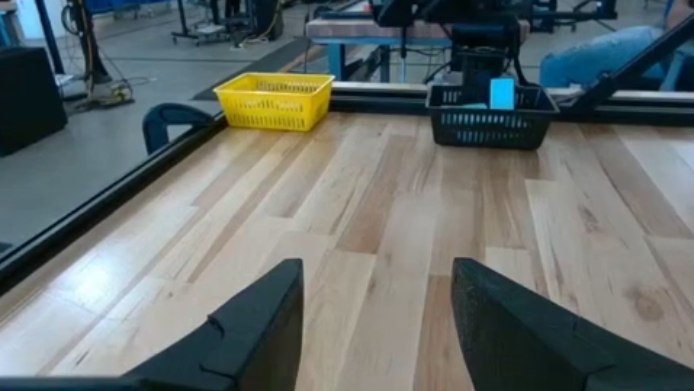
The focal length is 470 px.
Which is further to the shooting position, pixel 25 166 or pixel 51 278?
pixel 25 166

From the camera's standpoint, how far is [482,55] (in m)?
0.668

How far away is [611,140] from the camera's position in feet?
1.988

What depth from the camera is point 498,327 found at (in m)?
0.081

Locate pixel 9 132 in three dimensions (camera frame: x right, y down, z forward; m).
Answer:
(-2.128, -0.394, 2.916)

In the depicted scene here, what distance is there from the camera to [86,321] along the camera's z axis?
1.061ft

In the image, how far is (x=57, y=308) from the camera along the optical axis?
0.337 metres

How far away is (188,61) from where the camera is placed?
4616mm

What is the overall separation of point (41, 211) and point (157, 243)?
2.287m

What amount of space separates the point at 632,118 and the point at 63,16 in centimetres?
477.6

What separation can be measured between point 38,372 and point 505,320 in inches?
12.30

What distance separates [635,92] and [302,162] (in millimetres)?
527

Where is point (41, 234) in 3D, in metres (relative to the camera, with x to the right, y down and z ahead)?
(-0.266, 0.034, 0.402)

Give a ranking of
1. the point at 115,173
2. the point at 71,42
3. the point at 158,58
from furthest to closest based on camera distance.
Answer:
1. the point at 158,58
2. the point at 71,42
3. the point at 115,173

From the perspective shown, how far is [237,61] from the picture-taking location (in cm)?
455.5

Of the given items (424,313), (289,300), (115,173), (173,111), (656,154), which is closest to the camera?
(289,300)

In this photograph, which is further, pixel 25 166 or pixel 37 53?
pixel 37 53

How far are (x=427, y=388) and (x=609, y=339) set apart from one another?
8.75 inches

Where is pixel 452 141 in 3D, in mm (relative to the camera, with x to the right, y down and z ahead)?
(132, -67, 594)

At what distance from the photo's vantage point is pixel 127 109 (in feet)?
12.329

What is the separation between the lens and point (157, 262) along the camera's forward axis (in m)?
0.386

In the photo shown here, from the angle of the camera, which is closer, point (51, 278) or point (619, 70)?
point (51, 278)

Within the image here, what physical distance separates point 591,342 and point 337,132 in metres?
0.593
